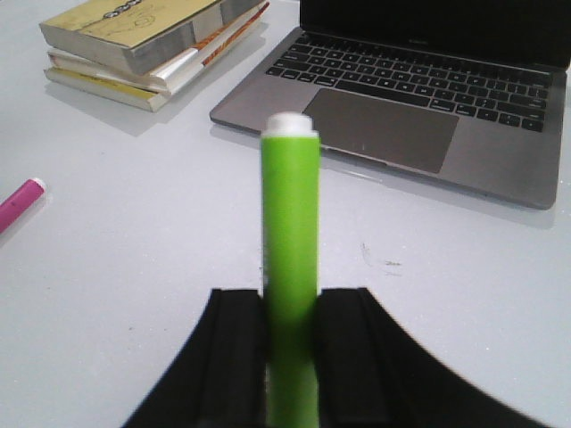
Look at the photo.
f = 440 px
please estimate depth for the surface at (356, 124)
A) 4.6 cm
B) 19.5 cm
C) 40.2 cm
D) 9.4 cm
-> C) 40.2 cm
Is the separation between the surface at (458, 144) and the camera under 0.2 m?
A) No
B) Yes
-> A) No
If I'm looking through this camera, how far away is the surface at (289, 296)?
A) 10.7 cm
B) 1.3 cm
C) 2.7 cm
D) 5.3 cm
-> A) 10.7 cm
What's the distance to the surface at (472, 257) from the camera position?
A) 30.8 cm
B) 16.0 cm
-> A) 30.8 cm
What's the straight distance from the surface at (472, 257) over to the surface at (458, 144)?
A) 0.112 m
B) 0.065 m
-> A) 0.112 m
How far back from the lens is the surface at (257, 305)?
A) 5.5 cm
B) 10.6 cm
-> B) 10.6 cm
